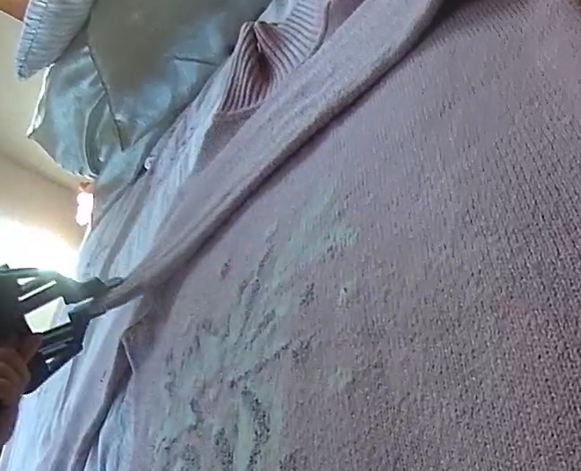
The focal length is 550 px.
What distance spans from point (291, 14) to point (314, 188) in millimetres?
353

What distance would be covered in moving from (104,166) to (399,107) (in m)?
1.006

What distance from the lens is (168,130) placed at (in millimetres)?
1021

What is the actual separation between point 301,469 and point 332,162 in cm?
18.5

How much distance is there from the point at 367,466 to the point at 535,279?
3.61 inches

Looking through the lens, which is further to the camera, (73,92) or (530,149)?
(73,92)

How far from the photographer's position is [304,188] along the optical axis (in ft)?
1.136

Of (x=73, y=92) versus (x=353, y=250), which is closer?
(x=353, y=250)

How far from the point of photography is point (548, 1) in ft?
0.788

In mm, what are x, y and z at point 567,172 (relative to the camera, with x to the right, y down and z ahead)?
(91, -26, 171)

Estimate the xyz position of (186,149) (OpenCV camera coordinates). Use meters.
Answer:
(-0.149, -0.127, 0.773)

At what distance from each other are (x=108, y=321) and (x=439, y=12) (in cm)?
52.8

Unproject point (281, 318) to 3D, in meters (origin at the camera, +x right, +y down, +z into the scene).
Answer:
(-0.004, 0.043, 0.287)

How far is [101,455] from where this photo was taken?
19.09 inches

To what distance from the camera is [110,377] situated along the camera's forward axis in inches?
19.69

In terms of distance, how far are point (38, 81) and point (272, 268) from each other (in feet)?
7.174

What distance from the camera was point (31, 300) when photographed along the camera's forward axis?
475 mm

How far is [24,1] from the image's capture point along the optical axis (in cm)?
187.3

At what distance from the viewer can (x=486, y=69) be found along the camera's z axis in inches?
9.85

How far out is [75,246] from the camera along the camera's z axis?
2218mm

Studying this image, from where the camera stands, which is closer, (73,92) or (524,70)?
(524,70)

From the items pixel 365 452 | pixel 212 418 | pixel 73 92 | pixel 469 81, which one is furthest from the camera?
pixel 73 92

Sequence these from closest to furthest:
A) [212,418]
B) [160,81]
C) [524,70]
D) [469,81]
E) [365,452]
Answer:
1. [365,452]
2. [524,70]
3. [469,81]
4. [212,418]
5. [160,81]
